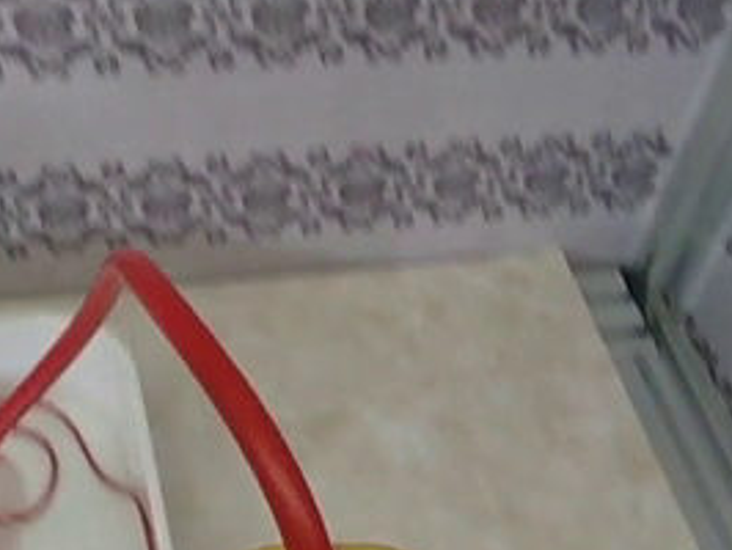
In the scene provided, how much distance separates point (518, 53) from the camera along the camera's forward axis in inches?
23.95

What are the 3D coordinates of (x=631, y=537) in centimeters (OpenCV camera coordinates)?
(14.4, 14.2, 60.9)

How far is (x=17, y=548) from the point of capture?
0.553m

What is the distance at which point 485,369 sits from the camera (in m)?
0.671

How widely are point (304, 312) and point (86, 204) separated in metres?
0.152

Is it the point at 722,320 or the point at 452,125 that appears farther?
the point at 722,320

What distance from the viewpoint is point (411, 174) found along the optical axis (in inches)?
26.09

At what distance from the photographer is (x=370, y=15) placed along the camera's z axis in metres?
0.566

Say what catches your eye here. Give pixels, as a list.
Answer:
- single red cable [227, 405]

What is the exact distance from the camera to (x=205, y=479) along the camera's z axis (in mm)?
598

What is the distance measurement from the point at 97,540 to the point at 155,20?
0.882ft

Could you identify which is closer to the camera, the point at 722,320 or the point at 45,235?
the point at 45,235

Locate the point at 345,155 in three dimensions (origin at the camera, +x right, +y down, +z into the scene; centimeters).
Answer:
(-1.3, -7.1, 63.9)

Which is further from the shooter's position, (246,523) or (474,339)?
(474,339)

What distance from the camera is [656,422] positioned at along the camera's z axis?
0.695 metres

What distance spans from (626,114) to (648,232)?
0.114 metres

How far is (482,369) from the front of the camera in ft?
2.202

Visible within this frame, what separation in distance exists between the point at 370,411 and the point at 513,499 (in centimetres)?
9.4
